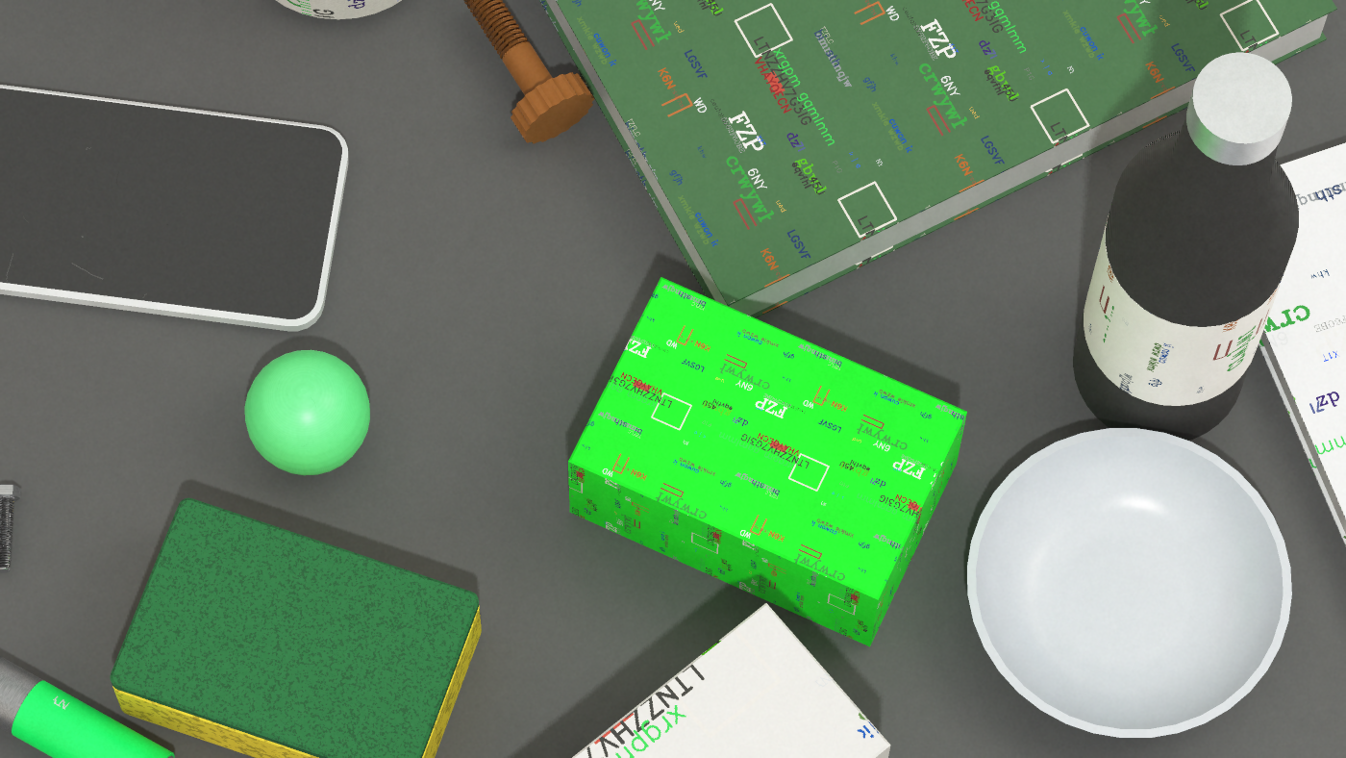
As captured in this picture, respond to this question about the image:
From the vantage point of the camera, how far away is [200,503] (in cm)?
154.7

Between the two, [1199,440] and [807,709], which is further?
[1199,440]

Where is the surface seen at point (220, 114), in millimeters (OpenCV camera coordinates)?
(-160, -93, 1627)

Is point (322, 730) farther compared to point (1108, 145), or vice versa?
point (1108, 145)

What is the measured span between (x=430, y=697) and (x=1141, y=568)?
0.819 ft

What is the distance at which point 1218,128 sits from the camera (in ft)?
4.55

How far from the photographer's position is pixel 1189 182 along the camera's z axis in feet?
4.67

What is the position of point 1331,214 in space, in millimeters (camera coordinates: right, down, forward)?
(230, -57, 1610)

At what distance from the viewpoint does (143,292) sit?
1603 mm

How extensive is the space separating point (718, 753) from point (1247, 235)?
23.5 cm

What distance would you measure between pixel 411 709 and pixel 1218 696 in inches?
10.67

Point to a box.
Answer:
[764,461]

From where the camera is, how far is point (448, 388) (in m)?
1.60

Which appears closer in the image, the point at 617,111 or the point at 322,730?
the point at 322,730

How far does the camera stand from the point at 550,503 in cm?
158.7

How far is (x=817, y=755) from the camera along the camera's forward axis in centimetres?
147.4

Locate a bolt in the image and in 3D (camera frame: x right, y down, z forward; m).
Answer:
(6, 522), at (-0.228, 0.049, 1.576)

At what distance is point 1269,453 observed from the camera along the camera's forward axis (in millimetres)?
1596

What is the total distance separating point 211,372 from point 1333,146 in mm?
405
